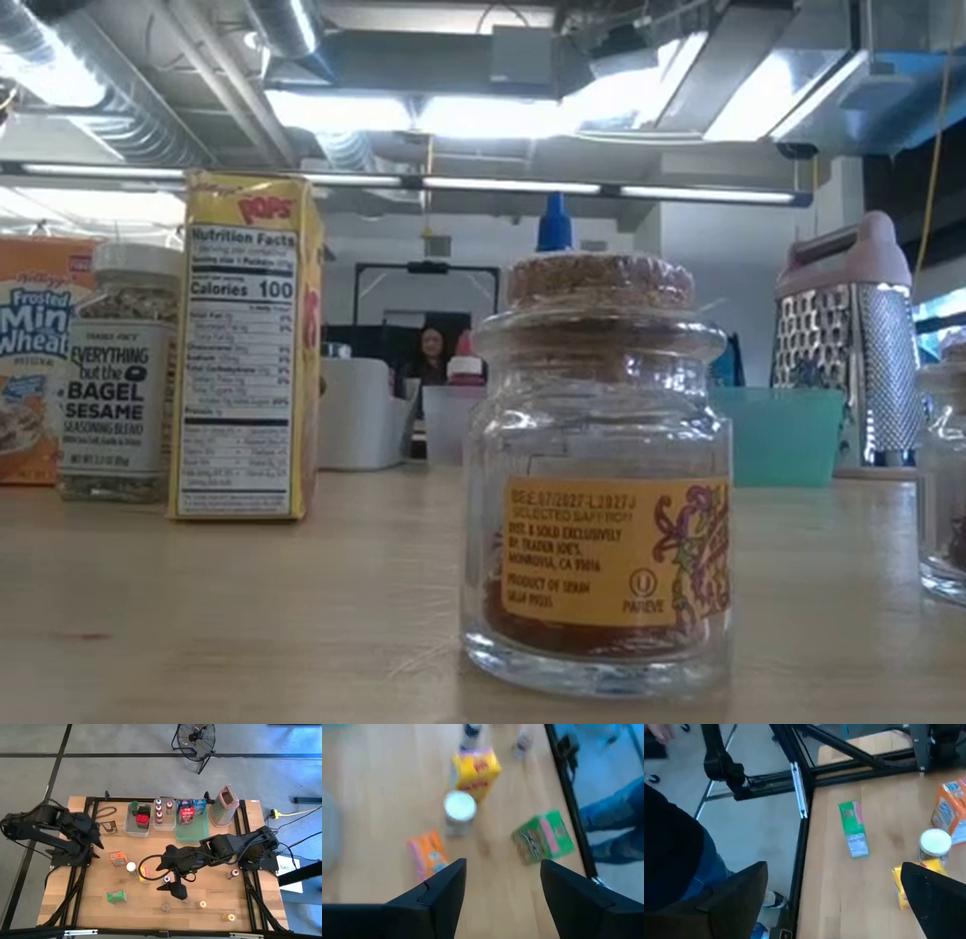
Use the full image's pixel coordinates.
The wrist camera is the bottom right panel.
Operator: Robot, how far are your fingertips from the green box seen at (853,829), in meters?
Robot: 0.273 meters
